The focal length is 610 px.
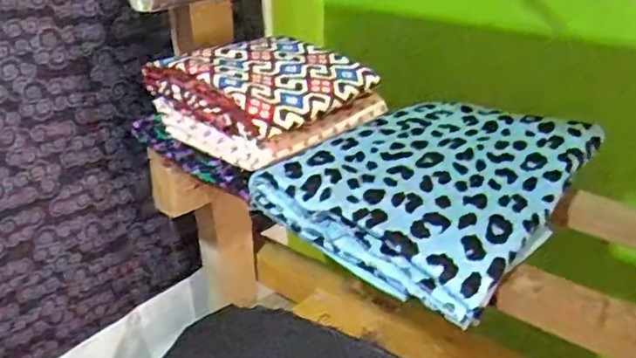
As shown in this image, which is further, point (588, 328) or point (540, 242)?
point (540, 242)

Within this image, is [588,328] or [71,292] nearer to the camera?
[588,328]

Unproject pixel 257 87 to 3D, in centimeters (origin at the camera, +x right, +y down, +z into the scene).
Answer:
(-5.3, -8.0, 53.7)

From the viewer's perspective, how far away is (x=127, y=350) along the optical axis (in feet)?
2.609

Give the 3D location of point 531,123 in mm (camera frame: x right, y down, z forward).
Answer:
(206, -54, 592)

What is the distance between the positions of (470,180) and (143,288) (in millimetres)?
467

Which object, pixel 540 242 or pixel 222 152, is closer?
pixel 540 242

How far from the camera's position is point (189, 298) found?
2.824 feet

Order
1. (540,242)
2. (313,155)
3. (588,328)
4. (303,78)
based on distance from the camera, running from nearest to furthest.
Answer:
(588,328) → (540,242) → (313,155) → (303,78)

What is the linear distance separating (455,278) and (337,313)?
34.1 cm

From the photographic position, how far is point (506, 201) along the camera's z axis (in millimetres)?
485

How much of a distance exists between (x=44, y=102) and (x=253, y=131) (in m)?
0.247

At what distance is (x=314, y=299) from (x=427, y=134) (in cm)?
27.0

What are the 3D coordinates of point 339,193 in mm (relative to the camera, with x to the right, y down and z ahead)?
(17, 11, 467)

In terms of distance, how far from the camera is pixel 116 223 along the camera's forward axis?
721 mm

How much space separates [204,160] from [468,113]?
27.0cm

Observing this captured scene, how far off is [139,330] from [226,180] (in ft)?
1.166

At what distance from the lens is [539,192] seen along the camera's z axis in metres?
0.493

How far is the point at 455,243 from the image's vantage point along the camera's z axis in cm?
43.0

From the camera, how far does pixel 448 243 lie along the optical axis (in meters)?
0.431

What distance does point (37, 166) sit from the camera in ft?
2.062

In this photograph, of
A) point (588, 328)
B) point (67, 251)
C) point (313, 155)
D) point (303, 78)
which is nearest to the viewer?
point (588, 328)

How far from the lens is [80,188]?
2.209 ft
